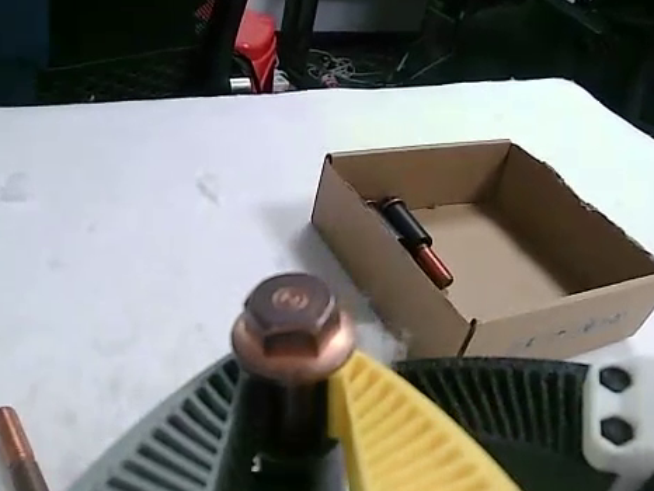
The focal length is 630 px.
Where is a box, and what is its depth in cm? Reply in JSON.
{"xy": [552, 282], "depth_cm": 39.2}
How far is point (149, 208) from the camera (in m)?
0.377
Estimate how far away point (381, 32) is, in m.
2.325
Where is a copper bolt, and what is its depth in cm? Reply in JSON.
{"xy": [16, 451], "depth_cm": 23.4}
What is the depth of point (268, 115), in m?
0.501
